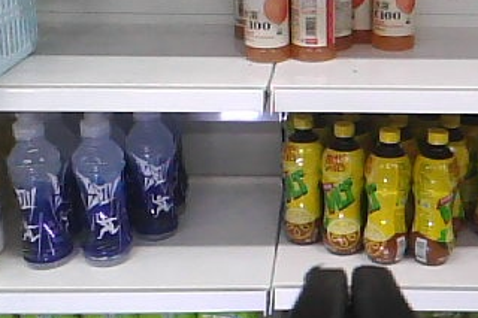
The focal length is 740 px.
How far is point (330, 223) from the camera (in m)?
1.11
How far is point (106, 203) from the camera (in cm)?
91.6
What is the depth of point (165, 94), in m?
0.93
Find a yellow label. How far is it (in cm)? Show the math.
Position in the image: (435, 178)
Endpoints: (416, 199), (453, 199)
Size in the image = 453 - 416 = 37 px
Physical size ≈ 5.3 cm
Depth = focal length · physical size / size in the image = 740 · 5.3 / 37 = 106.0 cm
